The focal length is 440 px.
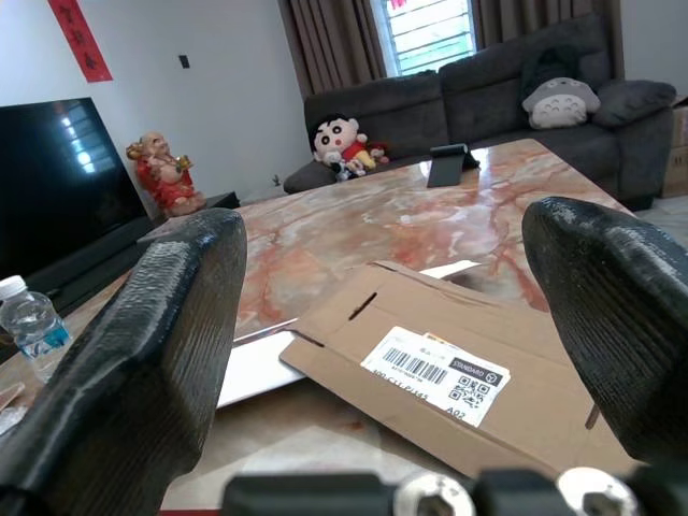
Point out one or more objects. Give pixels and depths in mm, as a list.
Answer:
- cardboard (431, 364): 323 mm

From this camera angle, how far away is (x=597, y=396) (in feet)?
0.249

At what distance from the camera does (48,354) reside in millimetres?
517

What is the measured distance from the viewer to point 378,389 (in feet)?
1.043

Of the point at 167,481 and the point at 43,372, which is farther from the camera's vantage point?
the point at 43,372

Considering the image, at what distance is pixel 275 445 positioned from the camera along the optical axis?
331 mm

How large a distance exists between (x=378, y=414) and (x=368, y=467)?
34mm

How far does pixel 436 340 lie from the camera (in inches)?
13.45

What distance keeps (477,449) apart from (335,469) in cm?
9.7

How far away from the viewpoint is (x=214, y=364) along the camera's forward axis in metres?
0.076

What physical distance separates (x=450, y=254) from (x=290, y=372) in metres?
0.272

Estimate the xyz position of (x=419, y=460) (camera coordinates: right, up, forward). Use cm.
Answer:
(5.2, -13.8, 28.2)

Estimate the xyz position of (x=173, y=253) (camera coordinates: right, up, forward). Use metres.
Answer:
(-0.026, 0.000, 0.068)

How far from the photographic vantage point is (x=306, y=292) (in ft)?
1.834

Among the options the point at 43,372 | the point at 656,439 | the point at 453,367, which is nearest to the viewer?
the point at 656,439

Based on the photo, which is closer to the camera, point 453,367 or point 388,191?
point 453,367

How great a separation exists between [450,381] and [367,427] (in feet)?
0.236

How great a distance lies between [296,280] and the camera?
605mm
